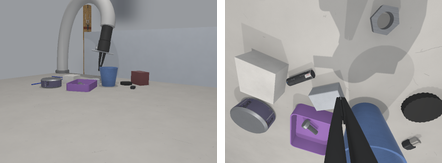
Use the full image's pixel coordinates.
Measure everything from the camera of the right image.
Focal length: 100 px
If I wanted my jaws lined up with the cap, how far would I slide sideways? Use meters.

0.129m right

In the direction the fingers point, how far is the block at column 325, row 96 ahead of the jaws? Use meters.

around 0.040m

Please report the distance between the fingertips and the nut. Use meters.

around 0.102m

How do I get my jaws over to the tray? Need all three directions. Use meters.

0.079m left, then 0.172m down, then 0.095m forward

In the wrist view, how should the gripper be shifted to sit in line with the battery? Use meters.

0.059m left, then 0.008m up

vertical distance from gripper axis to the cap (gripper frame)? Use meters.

0.032m down

